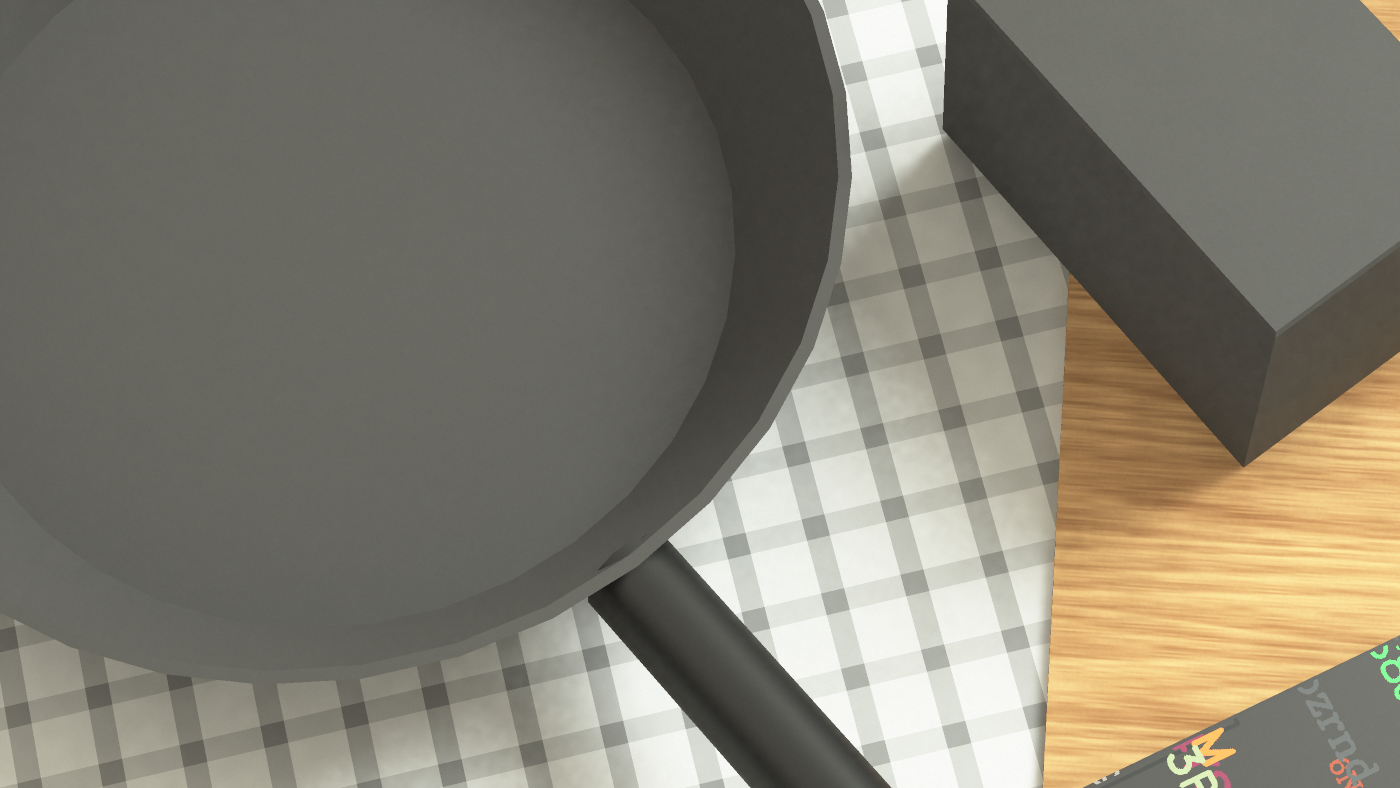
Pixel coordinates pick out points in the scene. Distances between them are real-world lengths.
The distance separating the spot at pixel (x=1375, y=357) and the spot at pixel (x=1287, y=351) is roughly 58 mm.
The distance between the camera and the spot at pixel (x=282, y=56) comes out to 879 mm.
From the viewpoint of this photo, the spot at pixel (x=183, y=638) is 799 mm away.
